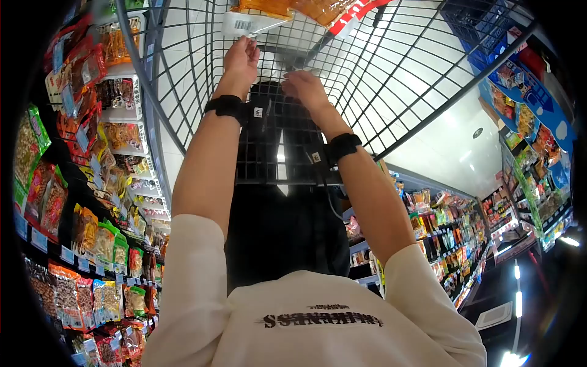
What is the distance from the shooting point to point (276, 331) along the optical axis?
13.4cm

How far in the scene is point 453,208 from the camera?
2.591 m

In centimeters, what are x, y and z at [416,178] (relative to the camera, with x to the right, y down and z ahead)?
(140.8, -5.7, 193.1)

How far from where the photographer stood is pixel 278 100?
1.647 ft

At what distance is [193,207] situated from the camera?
196mm

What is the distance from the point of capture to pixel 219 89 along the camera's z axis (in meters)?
0.263

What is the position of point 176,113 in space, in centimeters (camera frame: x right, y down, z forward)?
(-50.1, -28.7, 60.9)

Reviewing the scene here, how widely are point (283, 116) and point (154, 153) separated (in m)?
0.919

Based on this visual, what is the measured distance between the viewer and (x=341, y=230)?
0.518 metres

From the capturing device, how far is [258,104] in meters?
0.469

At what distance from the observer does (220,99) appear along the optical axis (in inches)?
9.77

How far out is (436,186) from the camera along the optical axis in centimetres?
213.7

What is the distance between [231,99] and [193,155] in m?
0.107

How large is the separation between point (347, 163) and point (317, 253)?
11.42 inches

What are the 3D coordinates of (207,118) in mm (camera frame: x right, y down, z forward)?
(-135, -95, 241)
